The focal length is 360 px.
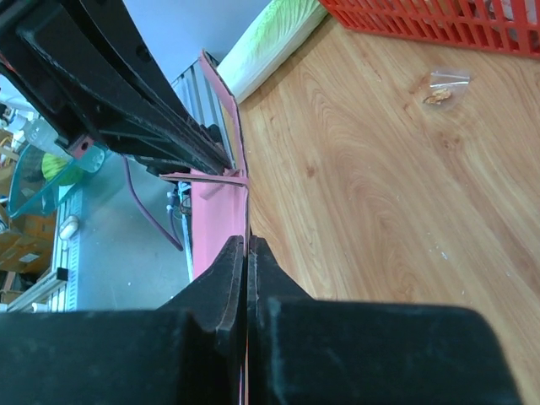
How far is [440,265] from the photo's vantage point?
0.37 metres

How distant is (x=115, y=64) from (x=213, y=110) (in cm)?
49.9

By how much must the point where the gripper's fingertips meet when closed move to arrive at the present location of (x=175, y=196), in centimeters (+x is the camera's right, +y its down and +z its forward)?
(-15.6, -2.9, 50.3)

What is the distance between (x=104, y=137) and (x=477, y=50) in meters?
0.41

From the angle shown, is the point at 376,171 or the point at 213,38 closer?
the point at 376,171

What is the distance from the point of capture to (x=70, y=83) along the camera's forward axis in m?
0.18

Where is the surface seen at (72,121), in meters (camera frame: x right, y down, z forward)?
(-0.121, -0.050, 0.214)

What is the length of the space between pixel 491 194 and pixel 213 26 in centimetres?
59.6

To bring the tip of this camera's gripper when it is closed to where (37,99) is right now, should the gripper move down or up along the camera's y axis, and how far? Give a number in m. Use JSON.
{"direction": "up", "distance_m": 0.072}

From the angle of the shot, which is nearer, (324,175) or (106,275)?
(324,175)

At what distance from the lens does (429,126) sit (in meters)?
0.42

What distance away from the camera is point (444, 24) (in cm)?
39.2

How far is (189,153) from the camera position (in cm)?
21.0

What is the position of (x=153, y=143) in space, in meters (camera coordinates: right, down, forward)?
(-0.074, -0.037, 0.223)

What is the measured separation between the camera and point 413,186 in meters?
0.41

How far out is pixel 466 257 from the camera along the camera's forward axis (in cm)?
35.8

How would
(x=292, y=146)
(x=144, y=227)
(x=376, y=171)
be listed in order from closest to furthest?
(x=376, y=171) → (x=292, y=146) → (x=144, y=227)

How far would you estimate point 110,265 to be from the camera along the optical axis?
0.71m

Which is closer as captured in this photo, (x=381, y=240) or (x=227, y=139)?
(x=381, y=240)

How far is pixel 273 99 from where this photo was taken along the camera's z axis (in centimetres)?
59.0

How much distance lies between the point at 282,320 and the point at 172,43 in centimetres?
79.8

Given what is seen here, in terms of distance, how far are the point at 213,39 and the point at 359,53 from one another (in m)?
0.36

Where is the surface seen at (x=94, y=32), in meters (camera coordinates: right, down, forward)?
(-0.086, -0.083, 0.170)

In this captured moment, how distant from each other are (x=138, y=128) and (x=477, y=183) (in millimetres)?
330

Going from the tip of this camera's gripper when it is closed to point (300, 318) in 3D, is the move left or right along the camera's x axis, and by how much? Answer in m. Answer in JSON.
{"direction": "right", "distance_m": 0.019}

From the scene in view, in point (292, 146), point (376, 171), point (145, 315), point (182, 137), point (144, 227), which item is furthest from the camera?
point (144, 227)

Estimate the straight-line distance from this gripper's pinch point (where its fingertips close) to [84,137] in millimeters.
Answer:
135
